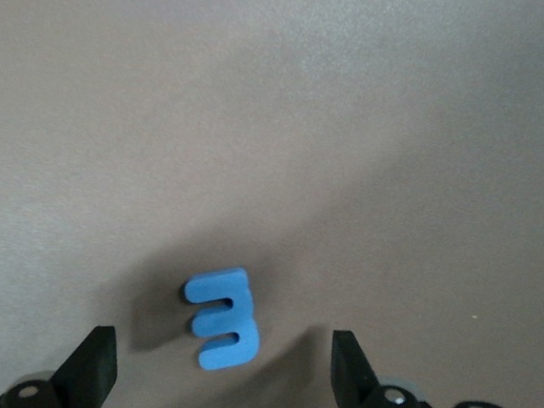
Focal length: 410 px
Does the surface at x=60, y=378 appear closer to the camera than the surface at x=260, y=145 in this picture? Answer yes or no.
Yes
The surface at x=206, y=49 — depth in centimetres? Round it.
15 centimetres
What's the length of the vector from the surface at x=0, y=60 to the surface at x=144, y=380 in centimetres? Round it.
13 centimetres
